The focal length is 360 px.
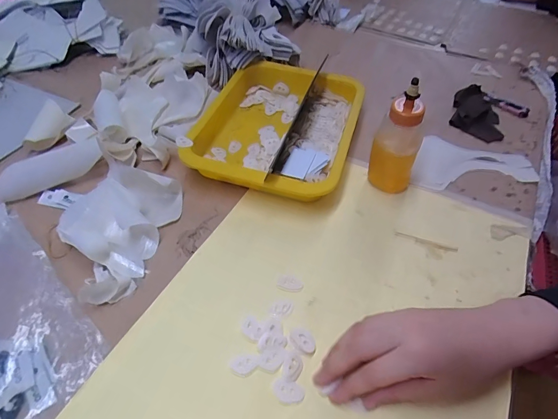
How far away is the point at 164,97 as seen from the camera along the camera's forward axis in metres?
0.549

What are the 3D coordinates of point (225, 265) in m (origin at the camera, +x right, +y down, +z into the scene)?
(-0.055, 0.058, 0.377)

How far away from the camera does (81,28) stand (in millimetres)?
626

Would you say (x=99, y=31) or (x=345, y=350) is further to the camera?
(x=99, y=31)

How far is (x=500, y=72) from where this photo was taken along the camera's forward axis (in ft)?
2.089

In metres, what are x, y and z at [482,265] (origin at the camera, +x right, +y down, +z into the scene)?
(0.215, 0.059, 0.386)

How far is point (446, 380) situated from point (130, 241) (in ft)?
1.014

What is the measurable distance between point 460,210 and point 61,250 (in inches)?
17.87

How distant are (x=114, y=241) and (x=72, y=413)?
15.0 centimetres

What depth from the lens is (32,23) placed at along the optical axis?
614mm

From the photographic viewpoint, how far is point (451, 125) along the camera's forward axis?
533 millimetres

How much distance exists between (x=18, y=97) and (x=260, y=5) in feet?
1.292

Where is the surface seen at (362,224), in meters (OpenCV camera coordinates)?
(0.095, 0.017, 0.417)

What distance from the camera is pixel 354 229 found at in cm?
41.0

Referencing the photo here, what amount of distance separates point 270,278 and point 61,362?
195mm

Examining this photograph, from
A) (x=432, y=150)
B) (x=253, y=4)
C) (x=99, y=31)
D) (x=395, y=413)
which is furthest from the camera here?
(x=99, y=31)

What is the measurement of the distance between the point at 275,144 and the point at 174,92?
179 millimetres

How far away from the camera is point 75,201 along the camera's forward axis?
426 millimetres

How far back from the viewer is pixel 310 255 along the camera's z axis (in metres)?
0.386

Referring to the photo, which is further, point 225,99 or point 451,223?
point 225,99

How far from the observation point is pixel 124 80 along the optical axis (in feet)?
1.857

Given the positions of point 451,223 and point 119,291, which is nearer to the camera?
point 119,291

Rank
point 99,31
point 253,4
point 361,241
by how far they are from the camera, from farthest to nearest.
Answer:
point 99,31 → point 253,4 → point 361,241
